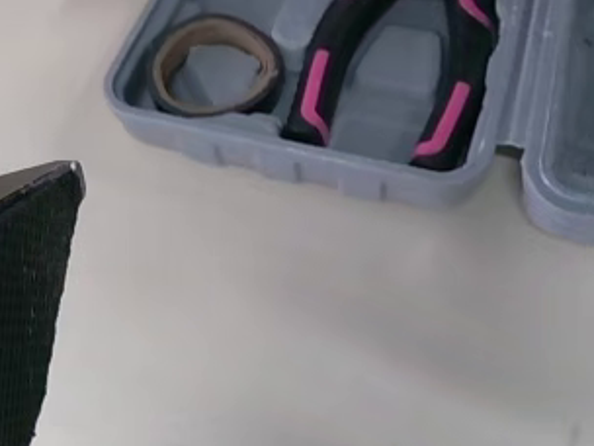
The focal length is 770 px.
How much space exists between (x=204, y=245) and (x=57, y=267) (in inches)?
5.25

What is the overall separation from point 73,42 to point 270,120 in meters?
0.087

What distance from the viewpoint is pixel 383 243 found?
0.223 metres

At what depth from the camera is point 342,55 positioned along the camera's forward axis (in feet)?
0.792

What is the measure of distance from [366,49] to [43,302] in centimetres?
18.5

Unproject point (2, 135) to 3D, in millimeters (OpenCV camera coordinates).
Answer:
(-96, -28, 248)

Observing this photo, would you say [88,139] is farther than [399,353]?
Yes

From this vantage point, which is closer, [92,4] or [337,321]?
[337,321]

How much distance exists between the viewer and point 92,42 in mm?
267

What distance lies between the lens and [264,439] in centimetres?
20.0

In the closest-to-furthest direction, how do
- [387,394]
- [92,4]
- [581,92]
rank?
[387,394]
[581,92]
[92,4]

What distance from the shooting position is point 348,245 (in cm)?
22.3

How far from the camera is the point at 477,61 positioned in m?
0.236

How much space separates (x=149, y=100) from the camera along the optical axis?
246mm

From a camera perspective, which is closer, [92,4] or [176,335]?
[176,335]

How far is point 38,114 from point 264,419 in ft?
0.413

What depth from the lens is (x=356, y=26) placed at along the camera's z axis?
24.7cm

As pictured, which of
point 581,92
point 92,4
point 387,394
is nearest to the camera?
point 387,394

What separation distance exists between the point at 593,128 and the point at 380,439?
110 millimetres

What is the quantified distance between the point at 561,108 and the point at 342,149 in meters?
0.066

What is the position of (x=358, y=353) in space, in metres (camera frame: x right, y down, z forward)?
(0.016, 0.034, 0.209)

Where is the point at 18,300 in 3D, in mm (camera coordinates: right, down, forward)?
(-28, 8, 79)

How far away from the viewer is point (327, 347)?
8.26 inches
